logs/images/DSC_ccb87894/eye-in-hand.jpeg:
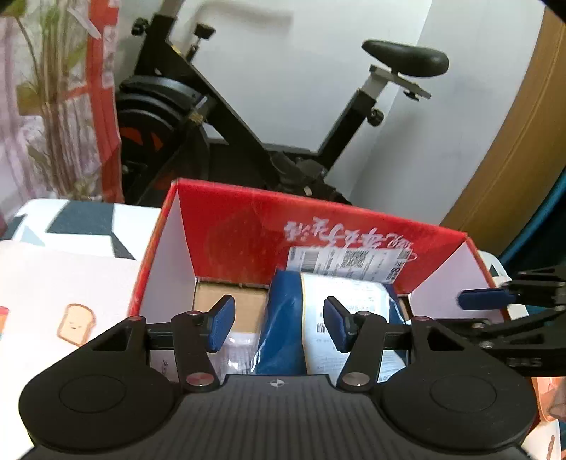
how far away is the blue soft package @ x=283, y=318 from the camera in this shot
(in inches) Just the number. 8
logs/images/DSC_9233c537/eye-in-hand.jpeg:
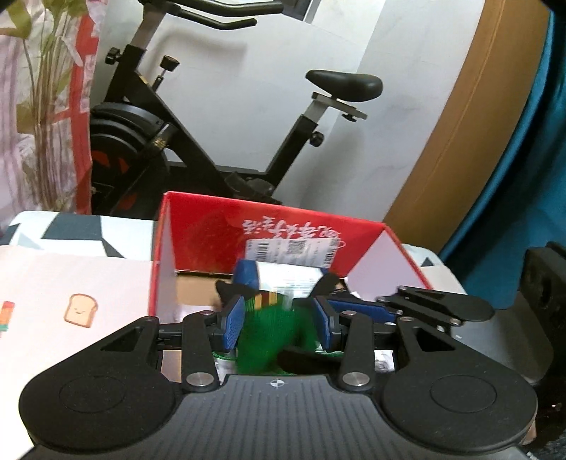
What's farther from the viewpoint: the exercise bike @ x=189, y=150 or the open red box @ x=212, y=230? exercise bike
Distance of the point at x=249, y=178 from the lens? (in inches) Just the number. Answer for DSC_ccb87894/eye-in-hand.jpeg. 32
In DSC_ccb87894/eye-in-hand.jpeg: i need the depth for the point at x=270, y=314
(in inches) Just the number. 9
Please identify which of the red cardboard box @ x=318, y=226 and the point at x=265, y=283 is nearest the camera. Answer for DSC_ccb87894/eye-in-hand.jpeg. red cardboard box @ x=318, y=226
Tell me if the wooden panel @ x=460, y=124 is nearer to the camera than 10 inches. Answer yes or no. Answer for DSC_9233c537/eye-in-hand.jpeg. no
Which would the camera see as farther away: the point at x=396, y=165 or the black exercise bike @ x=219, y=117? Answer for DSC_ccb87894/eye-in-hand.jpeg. point at x=396, y=165
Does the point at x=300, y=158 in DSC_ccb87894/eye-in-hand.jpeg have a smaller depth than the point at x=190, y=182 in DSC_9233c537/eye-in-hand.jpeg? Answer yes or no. yes
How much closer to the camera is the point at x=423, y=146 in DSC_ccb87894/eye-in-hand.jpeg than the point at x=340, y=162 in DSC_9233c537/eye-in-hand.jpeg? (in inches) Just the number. 12
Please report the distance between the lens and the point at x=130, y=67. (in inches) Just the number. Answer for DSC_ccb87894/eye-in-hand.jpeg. 21
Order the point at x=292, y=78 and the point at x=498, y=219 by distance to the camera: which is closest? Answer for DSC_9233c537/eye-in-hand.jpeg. point at x=498, y=219
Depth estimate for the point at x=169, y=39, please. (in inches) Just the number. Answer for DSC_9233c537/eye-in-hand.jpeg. 28
